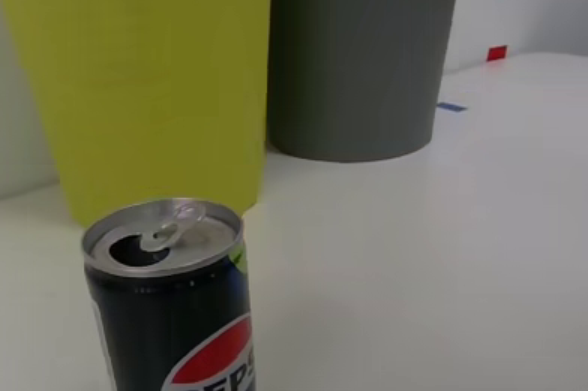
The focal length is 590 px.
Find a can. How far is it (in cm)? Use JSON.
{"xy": [176, 358], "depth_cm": 18.2}
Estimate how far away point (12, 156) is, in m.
0.51
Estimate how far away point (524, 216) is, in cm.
40.9
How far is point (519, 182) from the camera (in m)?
0.46
